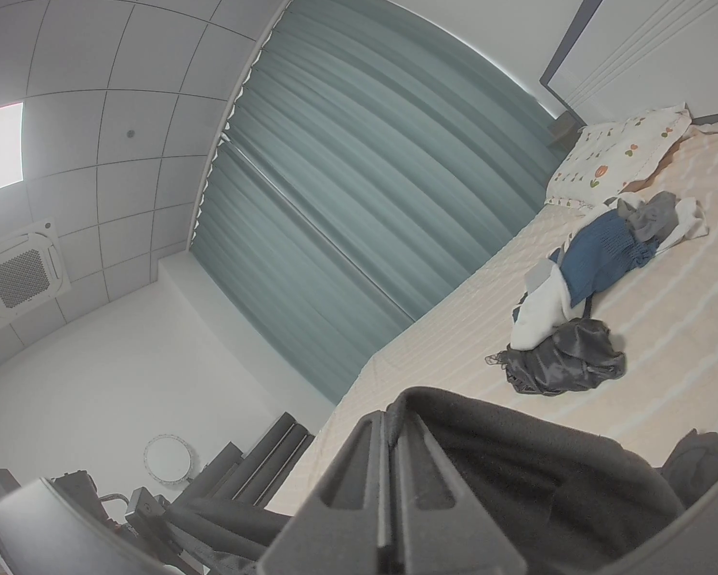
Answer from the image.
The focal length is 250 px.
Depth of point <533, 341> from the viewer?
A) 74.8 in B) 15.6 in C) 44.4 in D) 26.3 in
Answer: B
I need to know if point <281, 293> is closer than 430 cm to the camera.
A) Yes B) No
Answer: A
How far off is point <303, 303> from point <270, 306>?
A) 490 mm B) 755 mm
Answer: A
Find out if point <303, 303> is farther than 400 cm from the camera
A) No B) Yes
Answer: A
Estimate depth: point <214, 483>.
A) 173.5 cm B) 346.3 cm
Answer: A
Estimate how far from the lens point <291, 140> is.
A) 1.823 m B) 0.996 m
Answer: A
